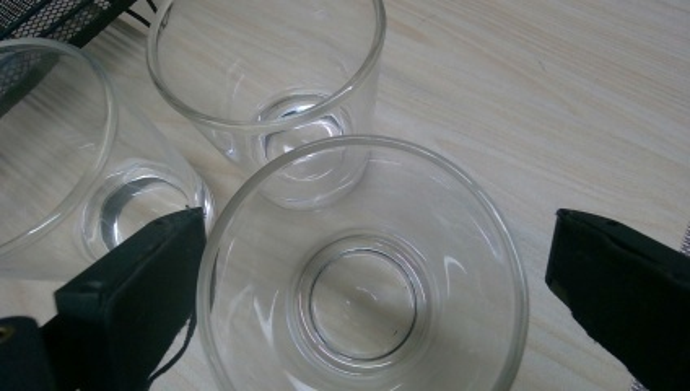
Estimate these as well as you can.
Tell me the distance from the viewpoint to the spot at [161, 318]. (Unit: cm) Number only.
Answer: 6.6
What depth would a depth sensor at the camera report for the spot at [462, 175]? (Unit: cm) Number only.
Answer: 17.5
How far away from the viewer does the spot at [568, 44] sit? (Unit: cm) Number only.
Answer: 20.1
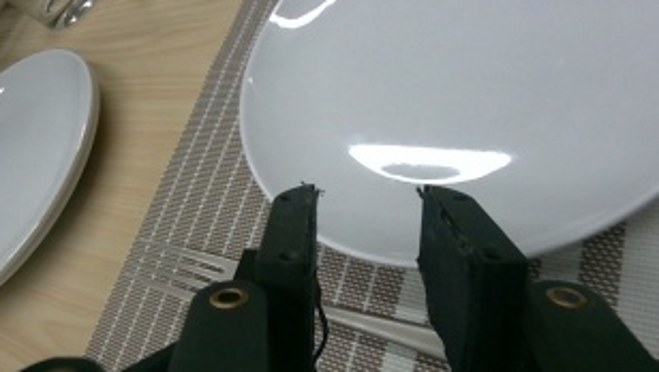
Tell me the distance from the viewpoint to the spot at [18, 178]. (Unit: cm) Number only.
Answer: 32.2
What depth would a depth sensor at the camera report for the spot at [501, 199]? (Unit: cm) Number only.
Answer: 15.7
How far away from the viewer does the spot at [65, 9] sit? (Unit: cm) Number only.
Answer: 39.3
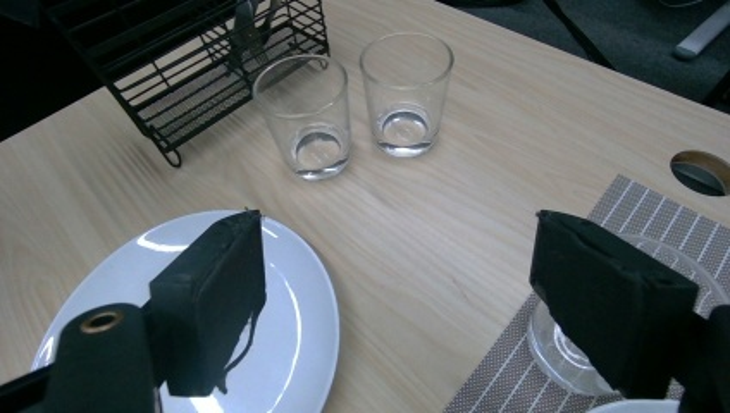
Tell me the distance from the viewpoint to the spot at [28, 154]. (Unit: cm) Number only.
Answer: 38.8
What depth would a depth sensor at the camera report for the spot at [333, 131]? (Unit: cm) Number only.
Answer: 29.5
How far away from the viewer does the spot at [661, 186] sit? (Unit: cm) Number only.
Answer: 31.0
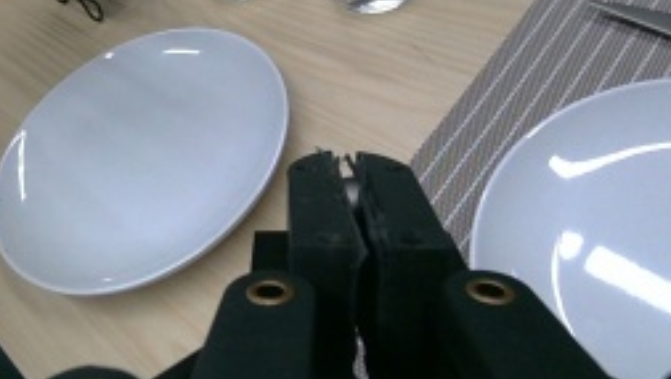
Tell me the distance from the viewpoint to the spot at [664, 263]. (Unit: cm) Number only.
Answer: 26.2
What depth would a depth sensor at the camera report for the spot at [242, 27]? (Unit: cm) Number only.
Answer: 42.5
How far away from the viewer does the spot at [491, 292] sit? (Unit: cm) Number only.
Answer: 7.6
